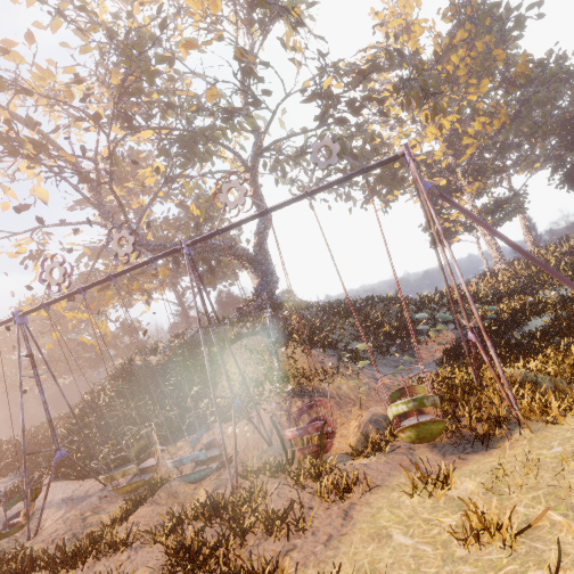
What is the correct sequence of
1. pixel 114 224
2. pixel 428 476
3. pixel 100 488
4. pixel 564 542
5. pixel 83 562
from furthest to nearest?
pixel 114 224 > pixel 100 488 > pixel 83 562 > pixel 428 476 > pixel 564 542

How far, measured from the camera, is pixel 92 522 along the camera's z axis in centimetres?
961

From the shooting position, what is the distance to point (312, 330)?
19.1 meters

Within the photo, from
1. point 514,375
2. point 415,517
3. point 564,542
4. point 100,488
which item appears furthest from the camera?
point 100,488

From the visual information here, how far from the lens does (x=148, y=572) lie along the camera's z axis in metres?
5.62

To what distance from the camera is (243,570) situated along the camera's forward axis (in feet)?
14.9

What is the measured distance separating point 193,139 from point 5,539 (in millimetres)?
20007

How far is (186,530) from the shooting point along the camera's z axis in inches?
267

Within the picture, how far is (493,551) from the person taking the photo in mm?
3876

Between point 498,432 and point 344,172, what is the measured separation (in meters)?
28.8

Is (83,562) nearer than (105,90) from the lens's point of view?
Yes

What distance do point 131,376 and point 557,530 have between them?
1739cm

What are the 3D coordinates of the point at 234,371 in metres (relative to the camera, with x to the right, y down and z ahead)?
(-2.50, 4.04, 16.82)

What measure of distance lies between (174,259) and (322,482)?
2532 centimetres

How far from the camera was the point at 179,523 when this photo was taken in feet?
23.3

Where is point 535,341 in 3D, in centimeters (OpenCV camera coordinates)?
(897, 201, 1316)

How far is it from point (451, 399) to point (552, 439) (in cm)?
299

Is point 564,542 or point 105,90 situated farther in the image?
point 105,90

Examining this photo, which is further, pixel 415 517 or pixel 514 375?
pixel 514 375

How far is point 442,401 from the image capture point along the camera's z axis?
9.48 meters

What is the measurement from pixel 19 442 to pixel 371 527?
1108 inches

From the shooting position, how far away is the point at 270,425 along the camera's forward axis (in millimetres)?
12614

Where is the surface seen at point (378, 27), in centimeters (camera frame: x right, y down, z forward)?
(1050, -2957, 4449)
